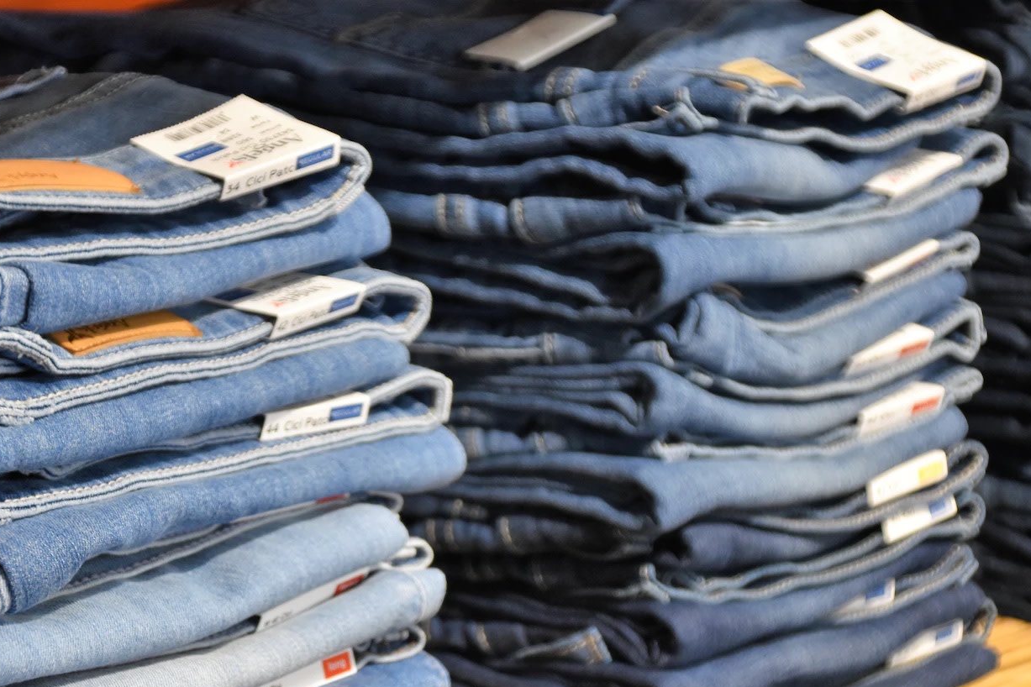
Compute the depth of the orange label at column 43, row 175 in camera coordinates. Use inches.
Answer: 36.8 inches
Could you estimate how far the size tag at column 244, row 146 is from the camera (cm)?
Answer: 100.2 centimeters
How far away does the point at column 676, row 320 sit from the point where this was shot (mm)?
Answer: 1109 millimeters
